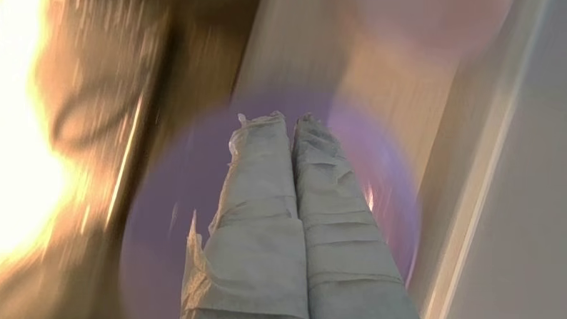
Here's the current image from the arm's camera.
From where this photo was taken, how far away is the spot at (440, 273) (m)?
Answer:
About 0.344 m.
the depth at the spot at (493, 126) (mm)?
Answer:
About 352 mm.
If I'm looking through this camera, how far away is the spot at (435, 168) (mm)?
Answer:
About 373 mm.
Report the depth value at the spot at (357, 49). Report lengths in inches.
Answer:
About 13.2 in.
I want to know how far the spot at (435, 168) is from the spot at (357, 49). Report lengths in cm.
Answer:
About 11.5 cm.
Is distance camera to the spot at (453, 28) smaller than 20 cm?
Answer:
No.
